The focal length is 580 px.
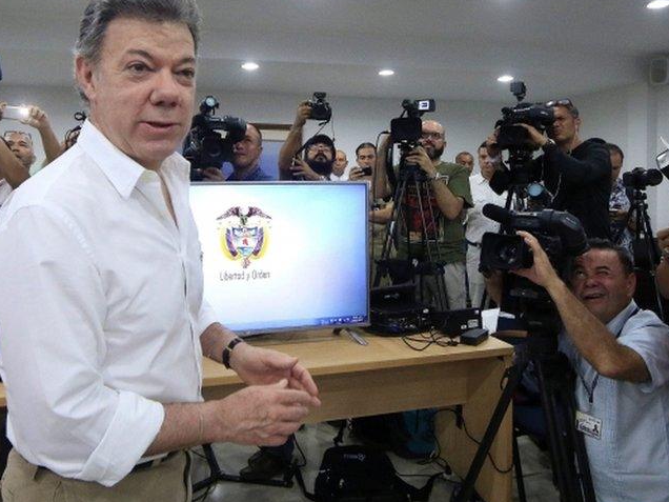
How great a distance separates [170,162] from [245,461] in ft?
6.70

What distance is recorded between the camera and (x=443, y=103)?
8.48 m

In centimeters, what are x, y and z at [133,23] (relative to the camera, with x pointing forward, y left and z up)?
(83, 30, 34)

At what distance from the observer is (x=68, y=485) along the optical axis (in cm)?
82

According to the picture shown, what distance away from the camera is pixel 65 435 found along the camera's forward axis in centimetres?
71

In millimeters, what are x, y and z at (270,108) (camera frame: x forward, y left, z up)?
(7441, 834, 1834)

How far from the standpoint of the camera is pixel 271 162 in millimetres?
7524

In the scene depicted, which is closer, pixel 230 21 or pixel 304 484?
pixel 304 484

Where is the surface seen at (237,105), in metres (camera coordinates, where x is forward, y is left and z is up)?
(7.29, 1.25, 1.85)

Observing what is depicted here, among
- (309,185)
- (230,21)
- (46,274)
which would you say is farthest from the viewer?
(230,21)

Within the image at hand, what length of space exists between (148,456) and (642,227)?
354cm

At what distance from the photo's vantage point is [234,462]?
269cm

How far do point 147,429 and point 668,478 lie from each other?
61.1 inches

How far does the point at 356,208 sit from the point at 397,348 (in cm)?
53

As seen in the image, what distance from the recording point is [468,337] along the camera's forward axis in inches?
83.6

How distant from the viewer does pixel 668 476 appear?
1.69m

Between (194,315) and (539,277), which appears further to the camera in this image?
(539,277)

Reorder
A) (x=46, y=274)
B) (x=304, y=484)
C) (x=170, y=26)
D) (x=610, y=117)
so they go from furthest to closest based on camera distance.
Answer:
(x=610, y=117) → (x=304, y=484) → (x=170, y=26) → (x=46, y=274)

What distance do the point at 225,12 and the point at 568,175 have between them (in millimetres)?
3135

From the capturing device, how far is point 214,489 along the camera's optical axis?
2413mm

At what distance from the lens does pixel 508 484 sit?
2.23 meters

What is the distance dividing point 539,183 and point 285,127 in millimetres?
5352

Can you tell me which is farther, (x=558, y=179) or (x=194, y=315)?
(x=558, y=179)
